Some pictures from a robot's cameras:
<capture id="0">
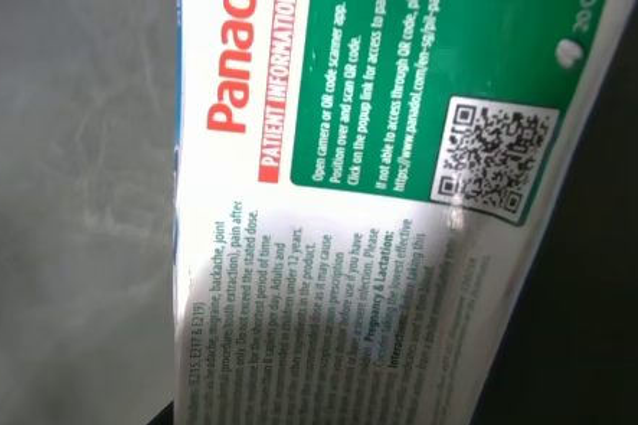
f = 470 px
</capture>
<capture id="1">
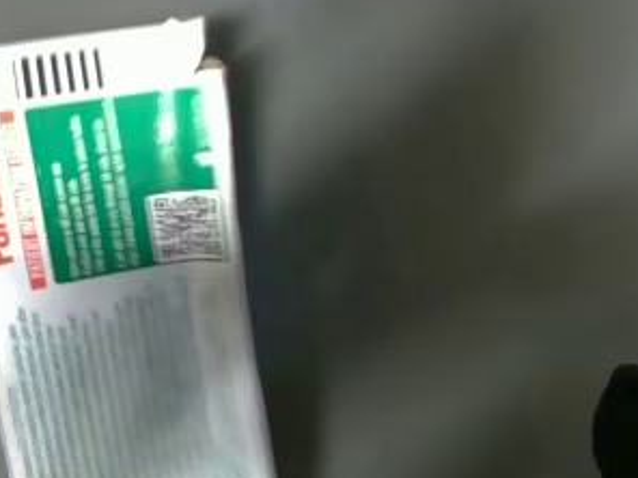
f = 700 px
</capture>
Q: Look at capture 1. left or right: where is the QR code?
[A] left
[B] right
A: A
